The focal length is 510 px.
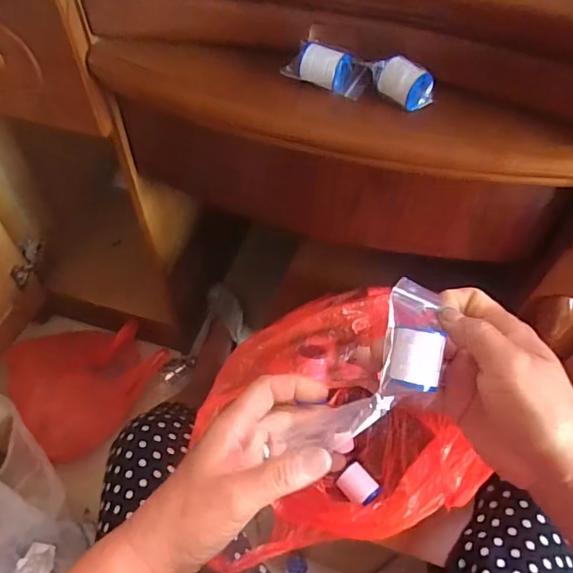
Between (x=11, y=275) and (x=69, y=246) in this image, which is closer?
(x=11, y=275)

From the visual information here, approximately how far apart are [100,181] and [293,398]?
0.86 meters

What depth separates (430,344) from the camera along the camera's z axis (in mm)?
311

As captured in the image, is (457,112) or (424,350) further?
(457,112)

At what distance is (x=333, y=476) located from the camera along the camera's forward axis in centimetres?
51.5

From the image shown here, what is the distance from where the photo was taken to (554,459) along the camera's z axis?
0.27 meters

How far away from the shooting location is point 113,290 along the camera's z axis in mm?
1183

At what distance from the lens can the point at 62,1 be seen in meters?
0.45

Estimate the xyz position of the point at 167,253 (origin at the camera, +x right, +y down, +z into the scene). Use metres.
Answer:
(-0.191, -0.053, 0.821)

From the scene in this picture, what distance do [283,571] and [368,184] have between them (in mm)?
628

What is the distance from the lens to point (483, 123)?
0.41m

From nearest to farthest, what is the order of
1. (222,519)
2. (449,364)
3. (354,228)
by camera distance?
1. (222,519)
2. (449,364)
3. (354,228)

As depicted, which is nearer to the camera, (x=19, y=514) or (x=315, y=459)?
(x=315, y=459)

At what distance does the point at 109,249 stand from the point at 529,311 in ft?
2.94

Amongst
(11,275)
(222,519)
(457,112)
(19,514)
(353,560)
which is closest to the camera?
(222,519)

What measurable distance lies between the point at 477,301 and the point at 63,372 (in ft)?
2.64

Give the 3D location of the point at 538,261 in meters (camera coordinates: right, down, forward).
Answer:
(0.259, -0.026, 0.523)

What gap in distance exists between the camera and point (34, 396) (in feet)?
2.95

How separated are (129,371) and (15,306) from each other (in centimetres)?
26.4

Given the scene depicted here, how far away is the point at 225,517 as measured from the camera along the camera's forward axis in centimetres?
27.8

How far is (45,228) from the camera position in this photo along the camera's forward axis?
3.440 feet

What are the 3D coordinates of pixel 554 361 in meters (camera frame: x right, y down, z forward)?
(0.153, 0.043, 0.291)

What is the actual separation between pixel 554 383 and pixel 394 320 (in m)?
0.09
